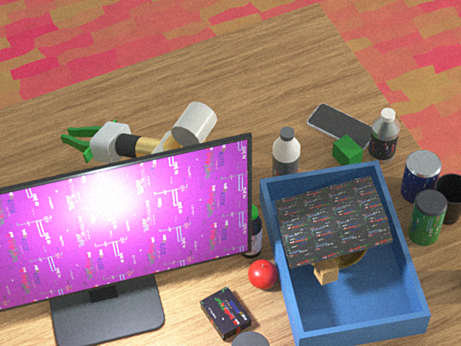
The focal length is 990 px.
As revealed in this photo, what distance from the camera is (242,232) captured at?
191.9cm

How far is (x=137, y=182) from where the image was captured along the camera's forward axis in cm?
169.9

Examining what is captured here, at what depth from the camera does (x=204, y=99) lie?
232.7cm

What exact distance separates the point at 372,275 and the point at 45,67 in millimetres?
1680

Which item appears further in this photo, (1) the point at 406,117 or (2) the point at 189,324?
(1) the point at 406,117

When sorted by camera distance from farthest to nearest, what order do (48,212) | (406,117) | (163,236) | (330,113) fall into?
(406,117)
(330,113)
(163,236)
(48,212)

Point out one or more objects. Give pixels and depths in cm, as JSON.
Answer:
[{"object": "bottle", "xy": [384, 137], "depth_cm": 212.9}, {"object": "can", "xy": [427, 217], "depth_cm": 198.8}]

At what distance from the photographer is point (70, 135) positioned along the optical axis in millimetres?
2108

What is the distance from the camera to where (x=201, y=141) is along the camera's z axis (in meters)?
1.807

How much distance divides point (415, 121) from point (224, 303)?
1397mm

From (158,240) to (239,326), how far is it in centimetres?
25.0

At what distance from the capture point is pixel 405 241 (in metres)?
1.998

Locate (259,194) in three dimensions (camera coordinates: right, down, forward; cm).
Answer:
(6.3, 4.8, 213.7)

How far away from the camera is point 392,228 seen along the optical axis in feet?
6.708

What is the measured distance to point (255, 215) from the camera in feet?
6.425

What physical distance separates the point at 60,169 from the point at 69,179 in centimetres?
58.1

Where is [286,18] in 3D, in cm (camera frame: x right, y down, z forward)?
(14.0, -38.9, 247.8)

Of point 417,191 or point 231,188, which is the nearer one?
point 231,188
